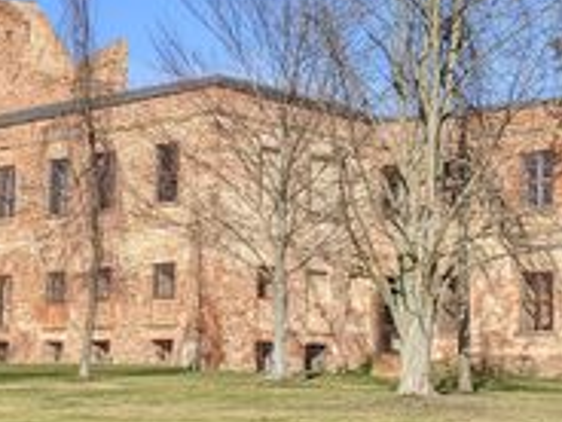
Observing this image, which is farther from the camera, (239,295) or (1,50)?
(1,50)

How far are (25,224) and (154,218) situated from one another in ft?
20.8

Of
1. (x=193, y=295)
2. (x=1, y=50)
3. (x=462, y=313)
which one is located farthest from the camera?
(x=1, y=50)

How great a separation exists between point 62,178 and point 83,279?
3392mm

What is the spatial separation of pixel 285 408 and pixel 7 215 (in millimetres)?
26223

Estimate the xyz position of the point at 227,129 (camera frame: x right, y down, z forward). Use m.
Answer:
(-1.16, -1.75, 31.99)

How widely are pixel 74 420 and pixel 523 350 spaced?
977 inches

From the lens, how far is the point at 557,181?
3923cm

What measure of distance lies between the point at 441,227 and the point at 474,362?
17.6 meters

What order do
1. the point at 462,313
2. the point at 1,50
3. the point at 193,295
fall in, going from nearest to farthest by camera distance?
1. the point at 462,313
2. the point at 193,295
3. the point at 1,50

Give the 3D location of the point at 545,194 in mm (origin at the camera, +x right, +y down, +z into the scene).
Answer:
(7096, -451, 39783)

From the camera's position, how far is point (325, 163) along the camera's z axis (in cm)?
2775

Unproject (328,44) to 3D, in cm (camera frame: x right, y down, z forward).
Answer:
(79, -277, 2461)

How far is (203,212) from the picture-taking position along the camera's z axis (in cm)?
3536

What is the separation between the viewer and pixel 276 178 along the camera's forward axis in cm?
3094

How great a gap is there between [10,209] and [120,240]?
5409mm

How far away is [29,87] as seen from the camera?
48.8 m

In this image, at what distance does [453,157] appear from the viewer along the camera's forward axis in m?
24.4

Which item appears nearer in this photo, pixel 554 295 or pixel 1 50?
pixel 554 295

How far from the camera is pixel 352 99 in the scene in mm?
24703

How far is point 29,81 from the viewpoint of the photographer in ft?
160

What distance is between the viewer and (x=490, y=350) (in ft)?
132

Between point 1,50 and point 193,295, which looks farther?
point 1,50
